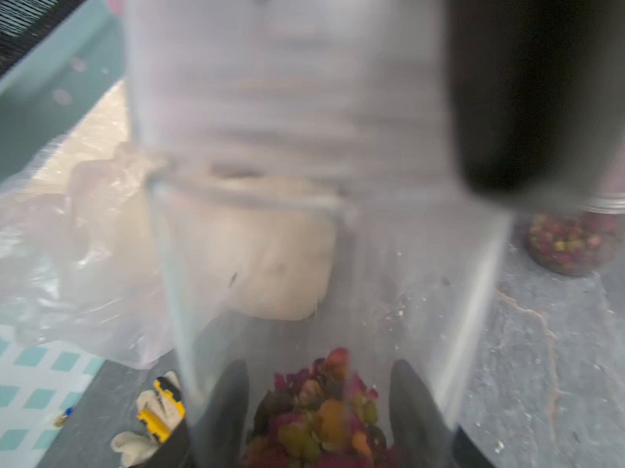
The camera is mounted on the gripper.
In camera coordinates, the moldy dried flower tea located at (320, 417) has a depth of 55mm.
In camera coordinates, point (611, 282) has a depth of 225mm.
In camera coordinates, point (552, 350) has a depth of 223mm.
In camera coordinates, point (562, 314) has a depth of 230mm.
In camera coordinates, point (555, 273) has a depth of 246mm.
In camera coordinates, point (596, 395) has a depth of 200mm.
